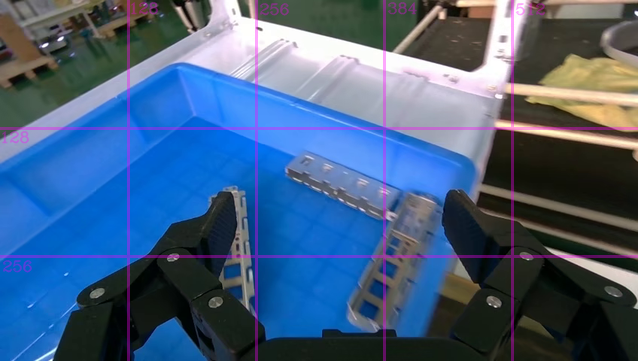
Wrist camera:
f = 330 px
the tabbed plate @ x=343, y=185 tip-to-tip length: 11.7 centimeters
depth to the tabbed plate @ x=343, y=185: 32.6 centimeters
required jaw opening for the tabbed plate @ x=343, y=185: 3.6 centimeters
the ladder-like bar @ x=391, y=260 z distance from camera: 27.6 centimeters
